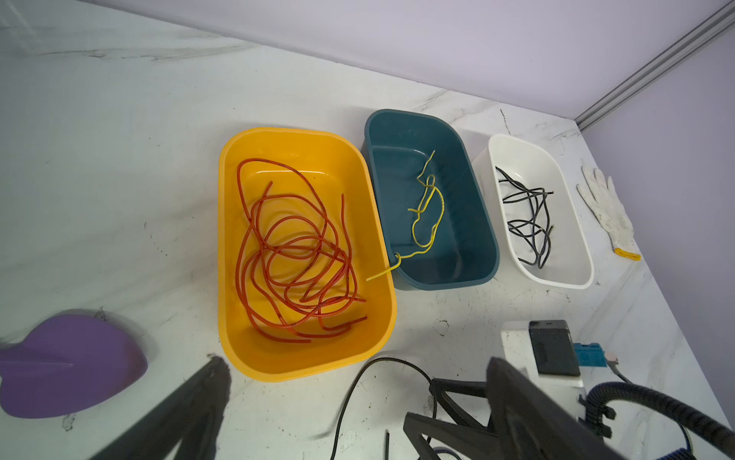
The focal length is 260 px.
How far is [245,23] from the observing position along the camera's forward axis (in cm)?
43.4

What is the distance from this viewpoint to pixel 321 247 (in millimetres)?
330

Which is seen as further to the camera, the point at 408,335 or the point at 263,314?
the point at 408,335

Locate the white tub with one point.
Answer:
(557, 274)

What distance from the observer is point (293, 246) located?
31.4 centimetres

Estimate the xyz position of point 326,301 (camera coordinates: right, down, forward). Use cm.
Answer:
(-3.5, 7.3, 26.8)

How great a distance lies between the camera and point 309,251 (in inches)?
12.71

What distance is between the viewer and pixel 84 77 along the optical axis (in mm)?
316

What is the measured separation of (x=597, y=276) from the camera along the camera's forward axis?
1.610 ft

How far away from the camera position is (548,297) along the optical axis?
16.91 inches

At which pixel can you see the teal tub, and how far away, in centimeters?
(401, 131), 42.0 centimeters

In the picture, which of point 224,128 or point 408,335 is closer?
point 408,335

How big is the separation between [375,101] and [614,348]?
22.43 inches

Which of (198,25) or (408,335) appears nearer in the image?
(408,335)

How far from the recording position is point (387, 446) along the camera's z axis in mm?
272

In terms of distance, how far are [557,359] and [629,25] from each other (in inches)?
27.20

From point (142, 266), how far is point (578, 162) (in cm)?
85.1

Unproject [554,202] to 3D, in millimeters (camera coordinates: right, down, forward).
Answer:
(350, -42, 467)

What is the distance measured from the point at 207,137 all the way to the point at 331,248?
212 mm

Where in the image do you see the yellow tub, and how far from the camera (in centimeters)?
(278, 360), 24.2 centimeters
